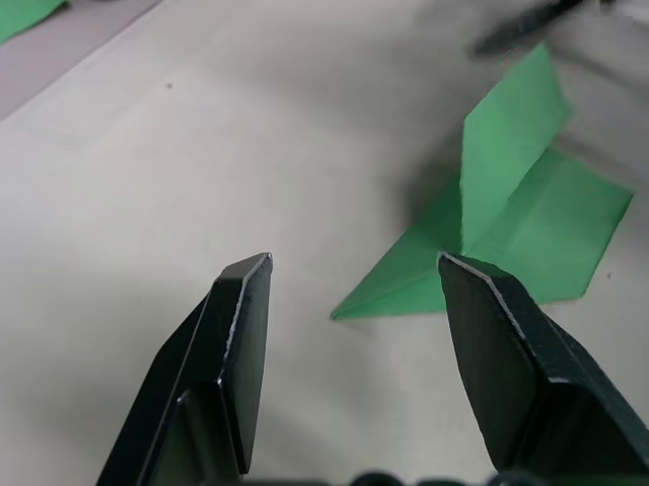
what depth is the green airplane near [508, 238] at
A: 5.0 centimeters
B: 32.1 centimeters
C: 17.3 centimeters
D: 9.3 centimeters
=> C
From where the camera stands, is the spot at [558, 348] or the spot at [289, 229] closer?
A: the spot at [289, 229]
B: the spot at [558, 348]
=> B
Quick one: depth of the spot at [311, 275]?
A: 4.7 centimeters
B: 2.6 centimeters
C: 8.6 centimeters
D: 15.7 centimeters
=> D
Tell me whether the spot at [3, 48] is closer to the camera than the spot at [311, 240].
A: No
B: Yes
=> A
